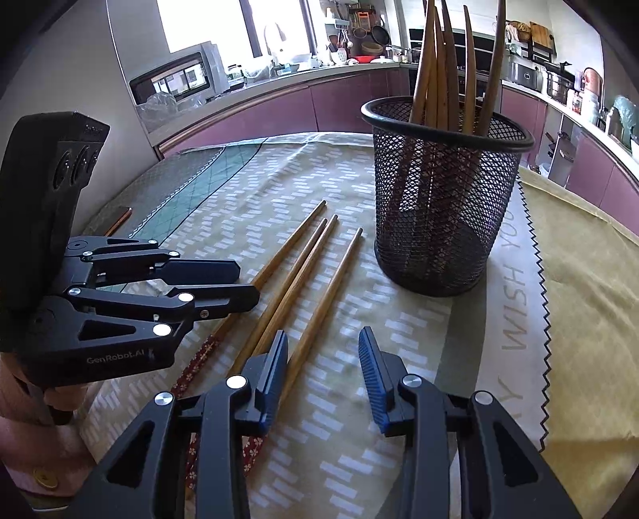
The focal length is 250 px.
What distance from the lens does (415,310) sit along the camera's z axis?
0.13 meters

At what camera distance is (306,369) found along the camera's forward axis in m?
0.12

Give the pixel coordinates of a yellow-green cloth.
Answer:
(591,287)

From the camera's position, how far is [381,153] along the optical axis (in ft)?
0.34

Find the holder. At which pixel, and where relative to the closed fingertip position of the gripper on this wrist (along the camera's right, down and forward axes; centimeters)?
(443,191), offset (4.9, -7.1, -4.2)

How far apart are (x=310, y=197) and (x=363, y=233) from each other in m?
0.07

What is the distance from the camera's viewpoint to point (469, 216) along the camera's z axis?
9.3cm

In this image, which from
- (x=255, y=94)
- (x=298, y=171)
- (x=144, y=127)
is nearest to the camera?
(x=298, y=171)

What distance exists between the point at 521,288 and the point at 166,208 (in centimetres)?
38.6

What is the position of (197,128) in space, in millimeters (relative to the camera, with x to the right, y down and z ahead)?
(-359, -430, 550)

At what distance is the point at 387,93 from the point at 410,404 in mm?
2109

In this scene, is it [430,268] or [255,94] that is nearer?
[430,268]

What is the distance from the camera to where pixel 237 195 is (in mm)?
249

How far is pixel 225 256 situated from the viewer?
19.0 cm

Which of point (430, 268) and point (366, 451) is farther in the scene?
point (430, 268)

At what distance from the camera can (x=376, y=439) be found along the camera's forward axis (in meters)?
0.09

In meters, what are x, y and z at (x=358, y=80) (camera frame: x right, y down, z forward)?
(0.226, -1.191, 1.123)

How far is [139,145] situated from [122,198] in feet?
0.49

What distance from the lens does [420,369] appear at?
0.11 metres
